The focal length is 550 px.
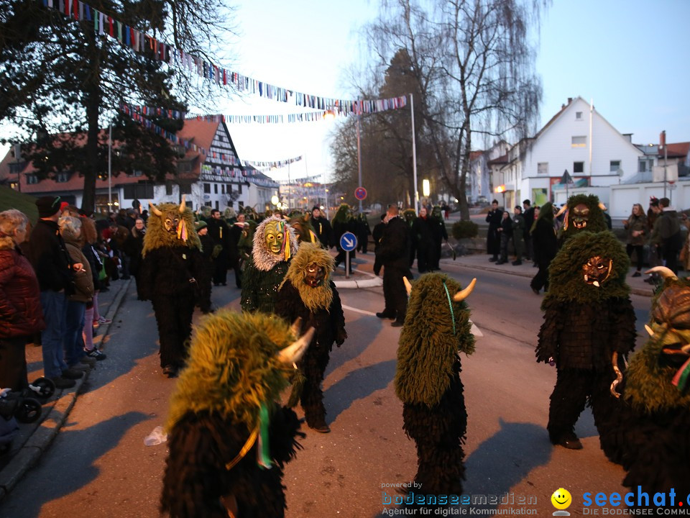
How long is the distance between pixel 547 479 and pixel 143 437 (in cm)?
351

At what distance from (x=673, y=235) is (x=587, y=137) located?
44093mm

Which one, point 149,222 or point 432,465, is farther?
point 149,222

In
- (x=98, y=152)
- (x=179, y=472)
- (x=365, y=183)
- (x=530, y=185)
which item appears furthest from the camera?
(x=530, y=185)

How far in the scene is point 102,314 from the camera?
10.6 m

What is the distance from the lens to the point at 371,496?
4046 millimetres

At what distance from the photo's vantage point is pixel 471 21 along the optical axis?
28.0 m

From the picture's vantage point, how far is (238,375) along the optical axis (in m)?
2.41

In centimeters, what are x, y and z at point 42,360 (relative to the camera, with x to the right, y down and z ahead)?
(-396, 133, 713)

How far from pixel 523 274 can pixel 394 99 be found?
35.7 ft

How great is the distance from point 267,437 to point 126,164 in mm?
29506

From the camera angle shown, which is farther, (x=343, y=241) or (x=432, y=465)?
(x=343, y=241)

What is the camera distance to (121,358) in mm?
7701

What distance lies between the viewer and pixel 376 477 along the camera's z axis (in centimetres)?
432

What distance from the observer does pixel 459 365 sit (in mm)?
3842

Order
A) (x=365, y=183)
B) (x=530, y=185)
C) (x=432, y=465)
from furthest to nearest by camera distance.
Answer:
(x=530, y=185) → (x=365, y=183) → (x=432, y=465)

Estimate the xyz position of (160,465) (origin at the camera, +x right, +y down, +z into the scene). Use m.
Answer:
(-1.52, 1.70, 4.52)

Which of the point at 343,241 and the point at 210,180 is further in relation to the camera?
the point at 210,180

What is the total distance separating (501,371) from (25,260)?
5.66 metres

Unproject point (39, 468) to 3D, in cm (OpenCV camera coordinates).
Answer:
(-249, 171, 443)

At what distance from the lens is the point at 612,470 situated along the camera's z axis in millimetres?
4419

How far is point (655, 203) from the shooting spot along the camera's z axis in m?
13.7

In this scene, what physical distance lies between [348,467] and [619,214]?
121 ft
